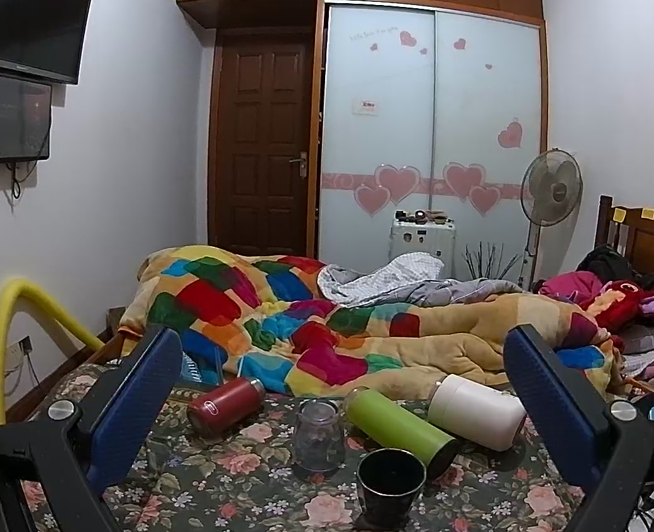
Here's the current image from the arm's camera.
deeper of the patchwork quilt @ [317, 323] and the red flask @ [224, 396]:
patchwork quilt
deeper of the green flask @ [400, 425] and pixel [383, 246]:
pixel [383, 246]
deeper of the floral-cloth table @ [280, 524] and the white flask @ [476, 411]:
white flask
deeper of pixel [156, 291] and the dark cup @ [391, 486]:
pixel [156, 291]
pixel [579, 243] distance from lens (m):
1.813
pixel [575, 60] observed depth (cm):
164.5
